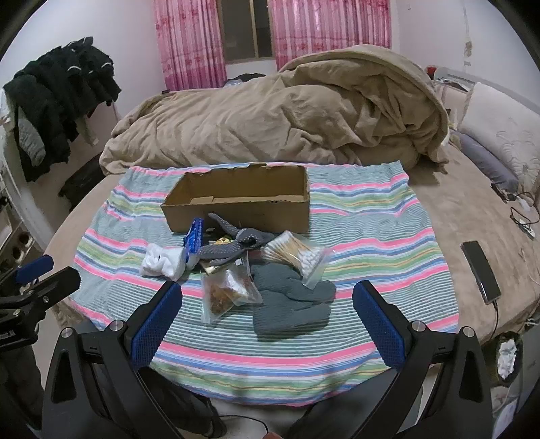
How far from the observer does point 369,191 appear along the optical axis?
426 millimetres

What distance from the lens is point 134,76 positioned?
1.670 metres

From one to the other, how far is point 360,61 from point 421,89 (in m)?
0.166

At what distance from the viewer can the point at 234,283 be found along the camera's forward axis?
0.245 meters

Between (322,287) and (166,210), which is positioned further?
(166,210)

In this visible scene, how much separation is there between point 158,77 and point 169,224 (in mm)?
2989

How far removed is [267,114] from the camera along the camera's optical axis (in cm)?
48.3

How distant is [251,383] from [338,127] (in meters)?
0.546

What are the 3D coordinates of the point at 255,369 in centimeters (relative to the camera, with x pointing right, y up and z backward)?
(-1.5, -19.0, -21.7)

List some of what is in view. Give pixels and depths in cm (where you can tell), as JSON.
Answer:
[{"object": "rumpled tan duvet", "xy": [277, 124], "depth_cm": 48.2}, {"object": "blue packet", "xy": [193, 241], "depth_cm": 29.2}, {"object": "open cardboard box", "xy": [236, 202]}, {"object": "cable", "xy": [496, 319]}, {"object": "grey-green knit cloth", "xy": [290, 300], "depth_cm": 24.5}, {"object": "clear snack bag", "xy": [226, 292]}]

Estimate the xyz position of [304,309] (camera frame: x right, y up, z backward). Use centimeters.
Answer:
(4.6, -10.8, -23.6)

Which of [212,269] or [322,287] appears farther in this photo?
[212,269]

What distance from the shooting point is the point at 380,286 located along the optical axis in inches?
10.69

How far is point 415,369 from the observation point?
41 millimetres

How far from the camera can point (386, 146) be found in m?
0.499

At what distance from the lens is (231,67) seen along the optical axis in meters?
2.230

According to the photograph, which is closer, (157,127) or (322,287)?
(322,287)

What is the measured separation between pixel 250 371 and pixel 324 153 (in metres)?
0.503
